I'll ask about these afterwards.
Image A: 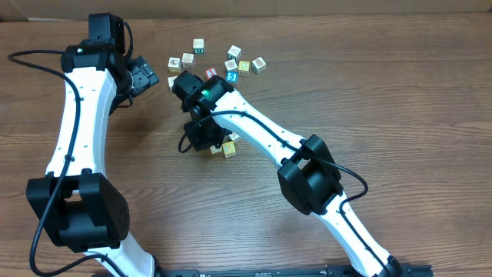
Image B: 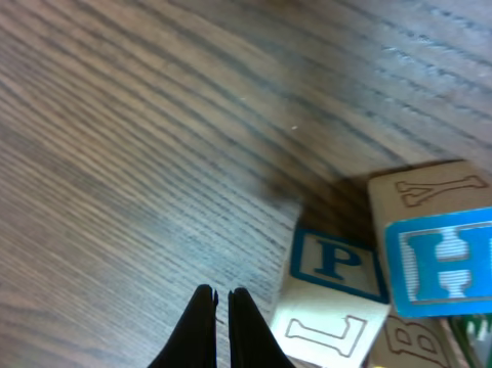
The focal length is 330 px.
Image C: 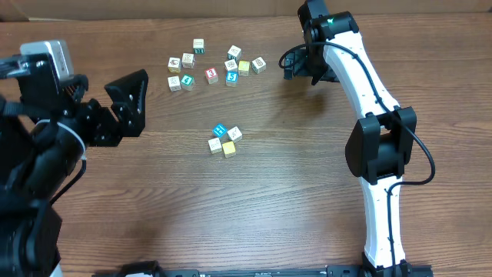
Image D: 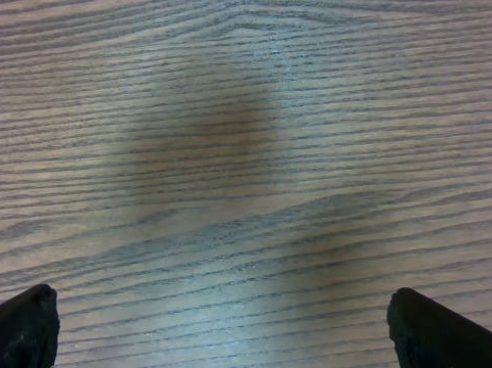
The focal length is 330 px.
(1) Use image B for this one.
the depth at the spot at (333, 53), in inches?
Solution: Estimated at 3.9 inches.
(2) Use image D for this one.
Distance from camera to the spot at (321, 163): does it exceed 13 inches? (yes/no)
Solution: no
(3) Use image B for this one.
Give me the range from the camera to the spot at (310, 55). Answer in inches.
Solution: Close to 3.9 inches.
